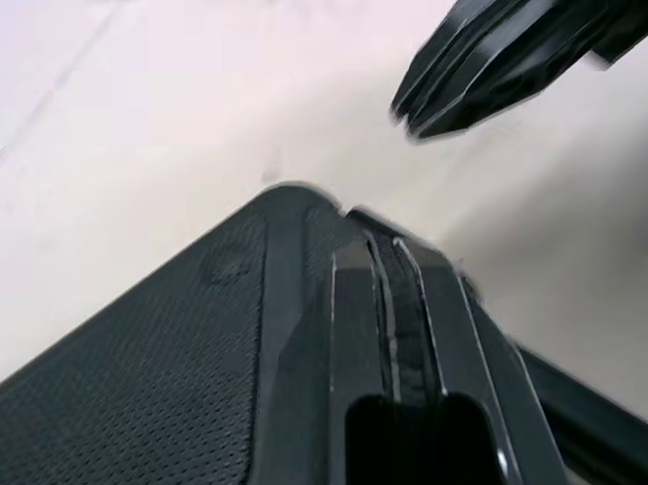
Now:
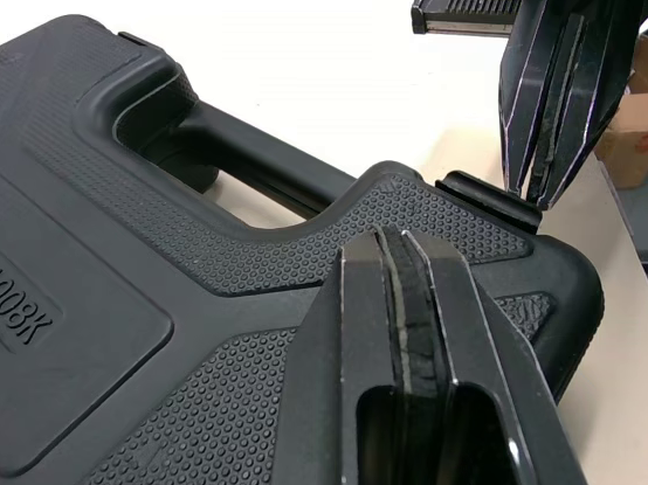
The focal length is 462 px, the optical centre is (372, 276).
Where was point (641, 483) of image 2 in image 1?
out of view
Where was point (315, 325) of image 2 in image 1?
on the gripper
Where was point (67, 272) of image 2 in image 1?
out of view
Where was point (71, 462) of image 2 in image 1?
out of view
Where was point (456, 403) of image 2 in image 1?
on the gripper
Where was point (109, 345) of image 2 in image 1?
out of view
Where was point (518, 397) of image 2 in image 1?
on the gripper
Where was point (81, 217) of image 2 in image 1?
out of view
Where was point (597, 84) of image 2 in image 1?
moved
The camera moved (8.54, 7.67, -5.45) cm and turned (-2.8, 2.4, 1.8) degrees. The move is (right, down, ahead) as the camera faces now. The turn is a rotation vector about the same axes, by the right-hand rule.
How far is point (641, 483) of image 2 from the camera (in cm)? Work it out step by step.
Match in image 1: out of view, so can't triangulate
Depth by eye ≈ 13.0 cm
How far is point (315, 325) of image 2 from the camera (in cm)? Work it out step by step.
Match in image 1: it moves with the camera, so can't triangulate
Depth by eye ≈ 7.1 cm
